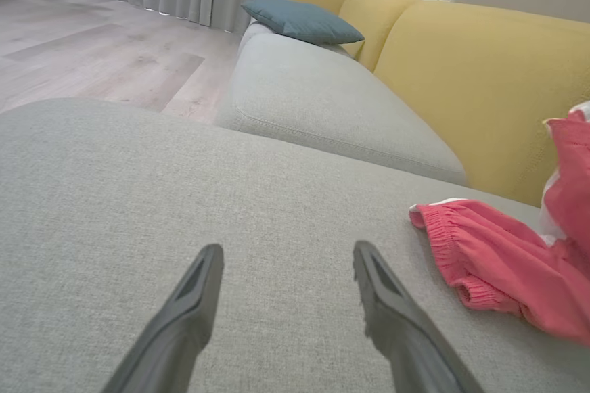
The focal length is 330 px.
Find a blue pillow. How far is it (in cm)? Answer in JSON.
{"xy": [300, 19], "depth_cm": 152.7}
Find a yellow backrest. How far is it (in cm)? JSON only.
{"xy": [496, 67], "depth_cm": 77.1}
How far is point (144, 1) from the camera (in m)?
3.13
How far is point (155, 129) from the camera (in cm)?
38.6
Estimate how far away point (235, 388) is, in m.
0.18
